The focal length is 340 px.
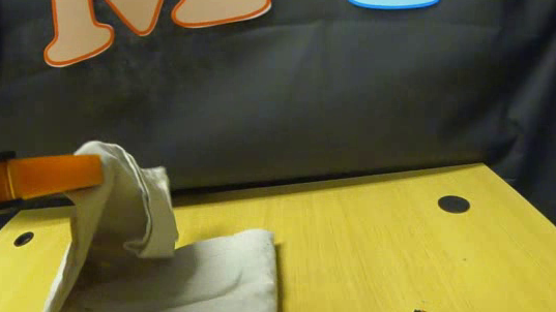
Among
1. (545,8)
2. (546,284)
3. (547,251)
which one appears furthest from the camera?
(545,8)

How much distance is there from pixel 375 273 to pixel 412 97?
326mm

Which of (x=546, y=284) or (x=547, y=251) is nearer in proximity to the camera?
(x=546, y=284)

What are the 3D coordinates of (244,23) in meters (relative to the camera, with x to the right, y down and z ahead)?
(-0.054, -0.222, 0.455)

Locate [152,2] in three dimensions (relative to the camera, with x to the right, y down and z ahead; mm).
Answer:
(-190, -256, 416)

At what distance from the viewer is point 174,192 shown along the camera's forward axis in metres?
0.620

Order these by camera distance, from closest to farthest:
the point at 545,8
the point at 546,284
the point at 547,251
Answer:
the point at 546,284
the point at 547,251
the point at 545,8

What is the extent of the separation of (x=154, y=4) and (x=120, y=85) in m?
0.147

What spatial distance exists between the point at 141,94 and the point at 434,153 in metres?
0.516

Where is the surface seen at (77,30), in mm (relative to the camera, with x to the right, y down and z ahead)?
(-315, -223, 409)

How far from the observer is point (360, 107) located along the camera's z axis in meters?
0.516

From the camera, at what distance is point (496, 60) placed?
0.491m

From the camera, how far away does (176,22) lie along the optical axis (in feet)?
1.440

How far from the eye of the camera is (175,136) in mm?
519

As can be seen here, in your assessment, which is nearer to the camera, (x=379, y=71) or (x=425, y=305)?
(x=425, y=305)

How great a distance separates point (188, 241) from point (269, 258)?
0.157 meters

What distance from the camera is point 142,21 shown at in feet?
1.396

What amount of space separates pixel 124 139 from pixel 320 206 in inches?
13.79

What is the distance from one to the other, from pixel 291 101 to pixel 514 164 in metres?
0.498

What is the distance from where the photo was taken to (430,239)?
0.417m

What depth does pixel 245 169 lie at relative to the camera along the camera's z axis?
0.560 meters

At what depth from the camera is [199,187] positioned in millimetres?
580
